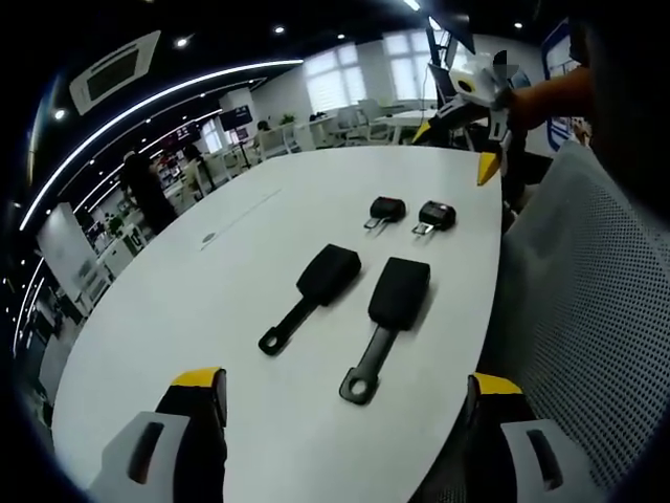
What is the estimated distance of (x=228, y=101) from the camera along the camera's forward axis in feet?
13.16

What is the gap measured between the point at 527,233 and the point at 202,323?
480 millimetres

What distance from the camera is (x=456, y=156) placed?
0.55 m

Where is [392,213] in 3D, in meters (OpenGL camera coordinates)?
(0.074, 0.088, -0.349)

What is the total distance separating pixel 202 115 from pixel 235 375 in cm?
648.8

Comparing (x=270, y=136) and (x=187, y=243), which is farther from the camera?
(x=270, y=136)

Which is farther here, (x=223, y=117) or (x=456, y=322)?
(x=223, y=117)

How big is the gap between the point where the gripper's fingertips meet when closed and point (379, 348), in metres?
0.09

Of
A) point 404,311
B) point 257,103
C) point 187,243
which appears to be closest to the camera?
point 404,311

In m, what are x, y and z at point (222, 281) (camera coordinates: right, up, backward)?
(-0.212, -0.024, -0.339)

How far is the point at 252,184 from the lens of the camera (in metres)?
0.72

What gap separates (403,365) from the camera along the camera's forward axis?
0.19m

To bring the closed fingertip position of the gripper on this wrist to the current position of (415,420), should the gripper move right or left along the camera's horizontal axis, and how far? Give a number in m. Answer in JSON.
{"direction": "right", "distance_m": 0.054}

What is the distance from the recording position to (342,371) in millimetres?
197

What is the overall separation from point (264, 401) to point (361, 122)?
4528 mm

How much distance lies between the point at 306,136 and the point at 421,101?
215.1 cm

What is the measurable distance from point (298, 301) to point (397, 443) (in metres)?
0.20

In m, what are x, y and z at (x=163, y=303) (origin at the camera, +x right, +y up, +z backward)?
(-0.371, -0.073, -0.337)

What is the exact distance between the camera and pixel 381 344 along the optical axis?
0.672 ft

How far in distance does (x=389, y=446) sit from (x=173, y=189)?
286.1cm

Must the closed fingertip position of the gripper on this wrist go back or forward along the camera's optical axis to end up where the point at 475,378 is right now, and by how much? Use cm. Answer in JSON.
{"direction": "back", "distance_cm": 3.0}

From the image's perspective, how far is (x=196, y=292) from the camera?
33.5 cm

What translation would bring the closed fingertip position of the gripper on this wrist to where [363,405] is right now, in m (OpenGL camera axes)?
(0.012, -0.062, -0.054)

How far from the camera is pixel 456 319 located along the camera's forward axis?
0.21m

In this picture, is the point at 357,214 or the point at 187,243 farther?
the point at 187,243

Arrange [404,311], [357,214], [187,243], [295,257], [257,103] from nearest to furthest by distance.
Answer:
[404,311]
[295,257]
[357,214]
[187,243]
[257,103]

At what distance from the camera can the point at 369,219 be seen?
14.66 inches
